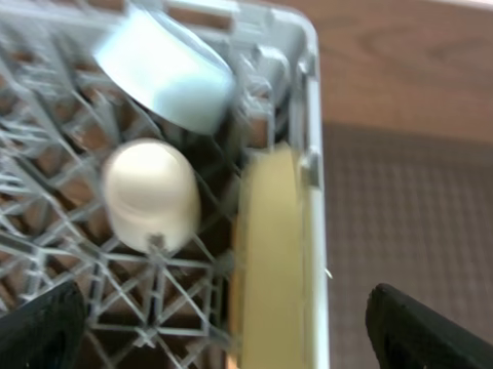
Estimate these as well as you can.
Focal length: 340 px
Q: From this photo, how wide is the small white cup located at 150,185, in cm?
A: approx. 5.7 centimetres
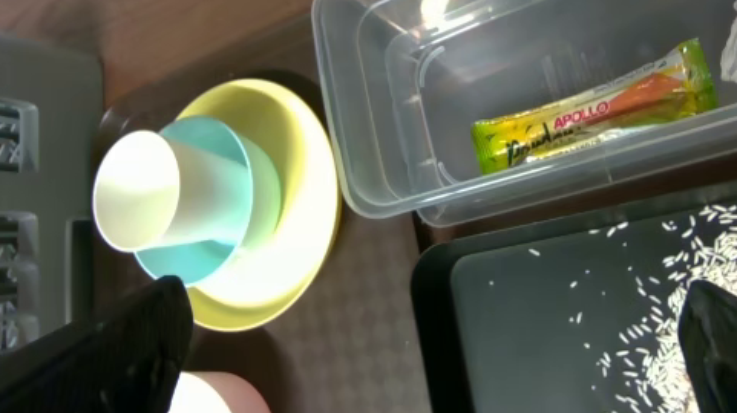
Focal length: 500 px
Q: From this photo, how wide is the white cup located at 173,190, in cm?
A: approx. 6.4 centimetres
